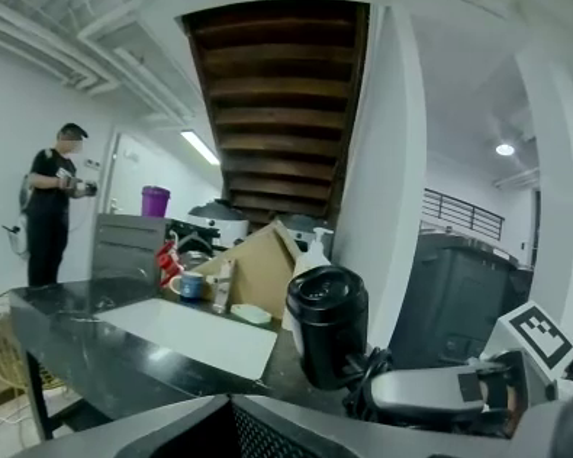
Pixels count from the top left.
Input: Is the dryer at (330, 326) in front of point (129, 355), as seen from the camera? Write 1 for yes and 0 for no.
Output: 1
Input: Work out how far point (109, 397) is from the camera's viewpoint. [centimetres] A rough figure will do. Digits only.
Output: 22
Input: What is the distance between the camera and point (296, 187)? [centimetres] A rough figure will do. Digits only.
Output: 270
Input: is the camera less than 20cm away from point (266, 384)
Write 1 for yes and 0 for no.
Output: 0
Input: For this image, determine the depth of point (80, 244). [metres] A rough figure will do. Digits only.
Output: 1.82
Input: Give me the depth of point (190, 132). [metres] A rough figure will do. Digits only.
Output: 3.08
